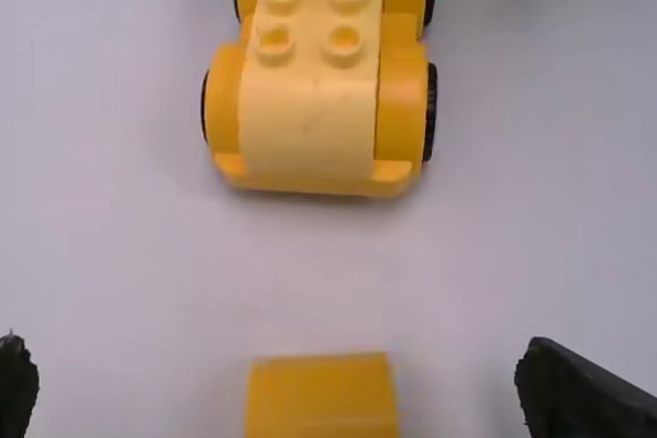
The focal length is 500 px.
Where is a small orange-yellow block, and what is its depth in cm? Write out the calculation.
Position in the image: (320, 404)
Opposite edges: (245, 419), (397, 419)
Span in the image = 397 - 245 = 152 px
Physical span ≈ 3.1 cm
Distance = focal length · physical span / span in the image = 500 · 3.1 / 152 = 10.2 cm
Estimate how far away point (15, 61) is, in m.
0.19
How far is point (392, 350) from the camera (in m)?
0.12
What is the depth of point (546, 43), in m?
0.15
